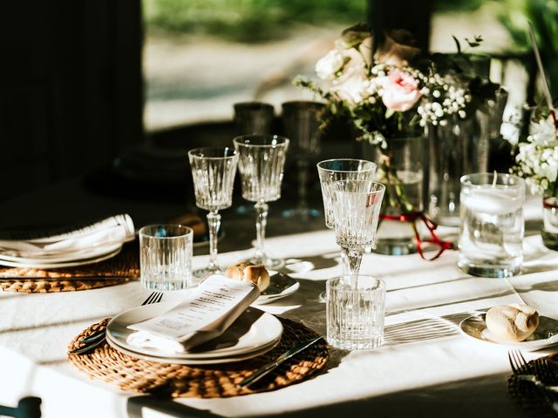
More than 2.1 m between the camera and the stacked plate located at (x=211, y=352)? -> no
Find the distance between the glass vase located at (x=398, y=192) and the camera. -> 2.23 m
What's the camera depth reading for the tall stemmed goblet located at (x=261, y=181)? -> 2.11 m
What's the z-distance of the crystal wine glass located at (x=341, y=174) from the camera? -> 1.92 m
Has the woven rattan placemat located at (x=200, y=375) got more than 3.1 m of space between it and the camera? -> no
Am I right that point (x=331, y=259) is closer to the camera than point (x=336, y=300), or not? -> no
